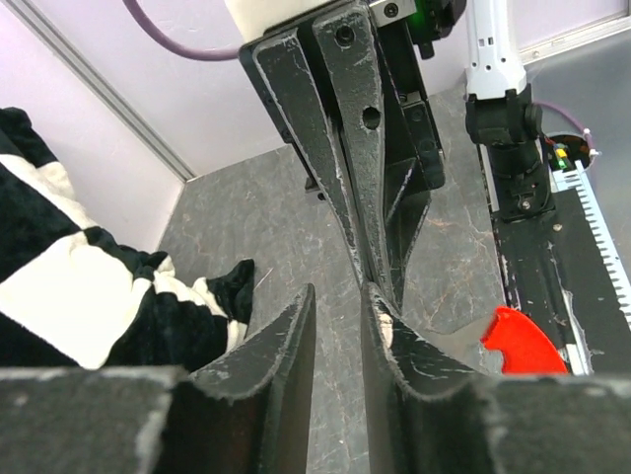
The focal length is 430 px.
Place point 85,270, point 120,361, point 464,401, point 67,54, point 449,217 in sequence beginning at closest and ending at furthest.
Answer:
1. point 464,401
2. point 120,361
3. point 85,270
4. point 449,217
5. point 67,54

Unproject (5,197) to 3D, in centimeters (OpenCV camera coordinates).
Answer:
(-39.0, -5.0, 55.8)

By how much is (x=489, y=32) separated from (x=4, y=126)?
71.8 cm

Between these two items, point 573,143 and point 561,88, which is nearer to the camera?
point 573,143

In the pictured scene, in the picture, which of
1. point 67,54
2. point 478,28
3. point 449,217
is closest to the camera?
point 478,28

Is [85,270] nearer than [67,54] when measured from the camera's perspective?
Yes

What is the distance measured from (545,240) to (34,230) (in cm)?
65.1

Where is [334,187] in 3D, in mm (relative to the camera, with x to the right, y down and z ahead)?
(8, -21, 178)

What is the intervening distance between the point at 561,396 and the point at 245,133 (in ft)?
3.39

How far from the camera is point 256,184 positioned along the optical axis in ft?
3.08

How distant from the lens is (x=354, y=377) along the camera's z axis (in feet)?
1.79

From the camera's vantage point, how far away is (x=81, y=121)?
35.75 inches

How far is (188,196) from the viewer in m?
1.05

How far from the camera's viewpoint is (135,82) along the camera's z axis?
95.2 cm

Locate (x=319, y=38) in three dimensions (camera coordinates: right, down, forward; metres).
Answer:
(0.002, -0.078, 0.168)

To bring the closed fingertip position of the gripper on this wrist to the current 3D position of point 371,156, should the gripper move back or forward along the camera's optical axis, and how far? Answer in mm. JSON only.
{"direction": "forward", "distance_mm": 24}

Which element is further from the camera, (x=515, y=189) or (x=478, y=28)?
(x=515, y=189)

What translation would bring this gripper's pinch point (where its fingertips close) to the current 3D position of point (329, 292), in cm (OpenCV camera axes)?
(1.5, 6.6, 50.3)

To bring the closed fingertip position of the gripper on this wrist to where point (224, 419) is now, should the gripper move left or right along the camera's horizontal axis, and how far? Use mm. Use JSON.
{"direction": "left", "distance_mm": 17}

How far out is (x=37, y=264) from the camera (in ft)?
1.77

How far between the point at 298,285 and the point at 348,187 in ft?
1.73

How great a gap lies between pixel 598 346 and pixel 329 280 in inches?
14.50

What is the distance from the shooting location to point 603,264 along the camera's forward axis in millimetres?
474

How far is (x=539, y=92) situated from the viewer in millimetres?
692

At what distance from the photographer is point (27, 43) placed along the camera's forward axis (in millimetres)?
843

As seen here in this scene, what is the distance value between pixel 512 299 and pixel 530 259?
0.06 m

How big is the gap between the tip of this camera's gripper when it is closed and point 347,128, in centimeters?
6.9
